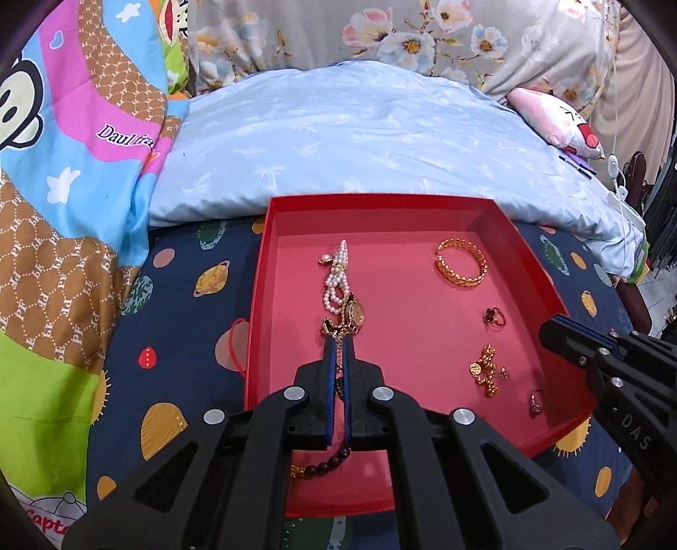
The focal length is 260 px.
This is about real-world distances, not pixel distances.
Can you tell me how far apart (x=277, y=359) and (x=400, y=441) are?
0.139 meters

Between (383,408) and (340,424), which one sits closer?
(383,408)

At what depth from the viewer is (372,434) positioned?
65 mm

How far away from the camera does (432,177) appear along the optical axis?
292 mm

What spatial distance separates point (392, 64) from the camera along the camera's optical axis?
73.7 centimetres

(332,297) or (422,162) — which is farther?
(422,162)

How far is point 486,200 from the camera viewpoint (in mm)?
248

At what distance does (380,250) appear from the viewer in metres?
0.255

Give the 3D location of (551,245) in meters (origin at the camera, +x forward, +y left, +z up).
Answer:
(0.283, -0.309, 0.042)

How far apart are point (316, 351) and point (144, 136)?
0.408 metres

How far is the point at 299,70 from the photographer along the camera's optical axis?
0.745 metres

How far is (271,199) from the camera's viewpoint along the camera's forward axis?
0.740ft

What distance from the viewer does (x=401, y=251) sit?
0.838 ft

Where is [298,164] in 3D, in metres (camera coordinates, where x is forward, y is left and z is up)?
(0.292, 0.049, 0.133)

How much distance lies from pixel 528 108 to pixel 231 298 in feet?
3.747

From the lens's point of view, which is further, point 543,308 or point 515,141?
point 515,141

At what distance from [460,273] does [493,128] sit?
580 millimetres

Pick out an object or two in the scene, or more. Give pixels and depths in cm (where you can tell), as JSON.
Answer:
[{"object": "gold ring", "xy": [495, 317]}, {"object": "red tray", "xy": [529, 262], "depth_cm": 19.9}, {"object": "light blue pillow", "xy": [360, 140], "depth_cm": 34.9}, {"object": "gold bangle", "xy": [461, 262]}, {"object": "gold chain", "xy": [485, 370]}, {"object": "bright cartoon-monkey quilt", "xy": [64, 169]}]
